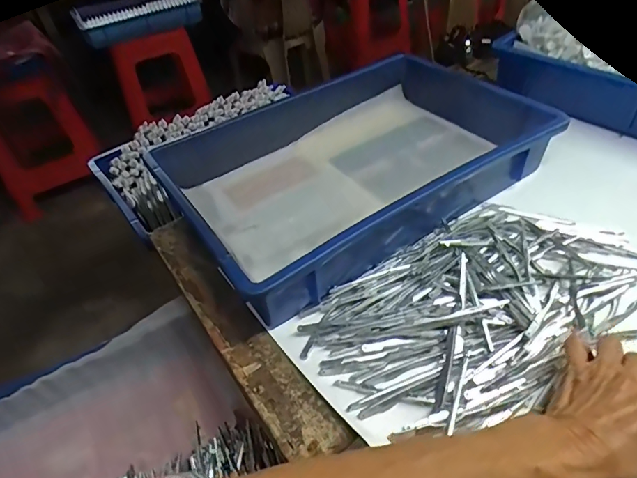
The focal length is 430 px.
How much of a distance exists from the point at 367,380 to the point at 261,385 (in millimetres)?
92

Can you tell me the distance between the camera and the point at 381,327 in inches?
15.43

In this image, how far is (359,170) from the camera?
1.886ft

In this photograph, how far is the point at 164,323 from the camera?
567mm

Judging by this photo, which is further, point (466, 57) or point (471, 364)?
point (466, 57)

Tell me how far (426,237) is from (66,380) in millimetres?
470

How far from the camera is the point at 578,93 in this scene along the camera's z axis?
60.8 centimetres

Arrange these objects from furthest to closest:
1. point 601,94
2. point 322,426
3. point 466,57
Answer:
point 466,57 → point 601,94 → point 322,426

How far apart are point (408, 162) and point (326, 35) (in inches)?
66.80

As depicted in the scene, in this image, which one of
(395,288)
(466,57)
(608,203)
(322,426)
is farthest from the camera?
(466,57)

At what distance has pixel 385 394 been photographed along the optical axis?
0.344 metres

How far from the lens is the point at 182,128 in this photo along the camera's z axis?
790 millimetres

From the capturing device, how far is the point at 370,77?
2.185 ft

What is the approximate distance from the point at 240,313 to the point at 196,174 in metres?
0.228

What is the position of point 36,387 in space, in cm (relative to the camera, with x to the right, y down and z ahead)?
(-34.0, 17.9, 52.1)

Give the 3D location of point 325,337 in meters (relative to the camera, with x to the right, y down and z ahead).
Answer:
(0.006, 0.089, 0.392)

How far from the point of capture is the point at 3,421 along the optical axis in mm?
528

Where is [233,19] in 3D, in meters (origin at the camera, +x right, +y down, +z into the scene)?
(-0.316, -0.821, 1.614)

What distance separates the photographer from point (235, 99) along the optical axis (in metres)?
0.805

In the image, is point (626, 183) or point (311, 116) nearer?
point (626, 183)

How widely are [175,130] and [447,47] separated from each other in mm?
1022

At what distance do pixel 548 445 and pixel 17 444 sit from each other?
622 mm

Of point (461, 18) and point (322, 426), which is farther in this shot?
point (461, 18)
